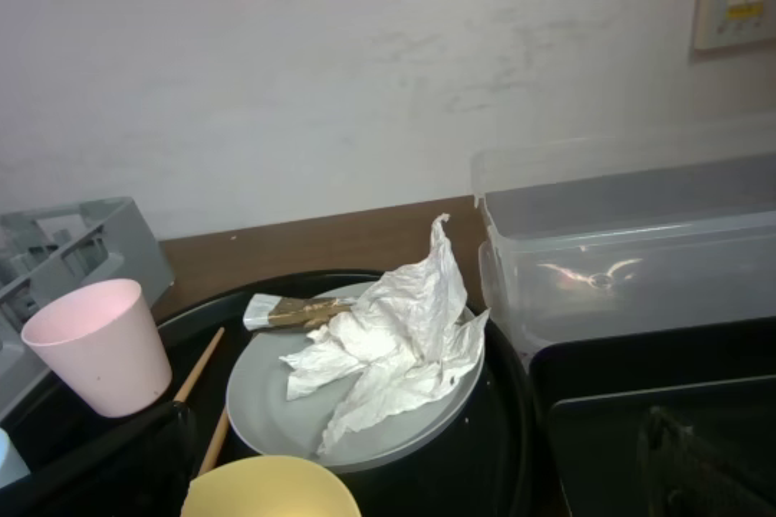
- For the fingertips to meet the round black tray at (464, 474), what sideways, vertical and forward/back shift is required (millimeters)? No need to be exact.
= 28 right; 152 down; 119 forward
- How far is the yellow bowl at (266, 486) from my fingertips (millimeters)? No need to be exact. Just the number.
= 179
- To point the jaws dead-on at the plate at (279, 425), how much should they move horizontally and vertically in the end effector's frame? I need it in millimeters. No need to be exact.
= 94 left; 166 down
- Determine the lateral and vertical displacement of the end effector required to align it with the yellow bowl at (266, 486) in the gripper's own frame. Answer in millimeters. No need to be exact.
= 76 left; 132 down
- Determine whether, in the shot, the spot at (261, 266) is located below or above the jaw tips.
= above
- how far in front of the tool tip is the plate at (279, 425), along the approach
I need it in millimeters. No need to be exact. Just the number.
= 170
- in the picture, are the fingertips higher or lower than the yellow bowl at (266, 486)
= higher
